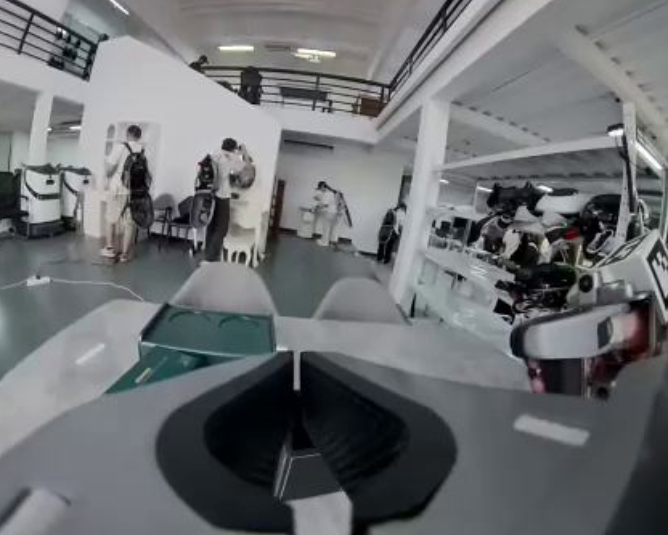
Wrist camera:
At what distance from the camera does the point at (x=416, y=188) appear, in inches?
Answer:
105.1 in
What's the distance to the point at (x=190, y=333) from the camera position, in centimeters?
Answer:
41.2 cm
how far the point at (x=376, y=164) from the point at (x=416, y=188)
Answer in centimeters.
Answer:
292.2 cm
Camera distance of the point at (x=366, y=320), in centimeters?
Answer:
95.5 cm
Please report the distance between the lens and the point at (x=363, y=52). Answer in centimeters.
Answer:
472.4 cm
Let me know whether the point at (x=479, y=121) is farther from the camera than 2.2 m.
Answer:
yep
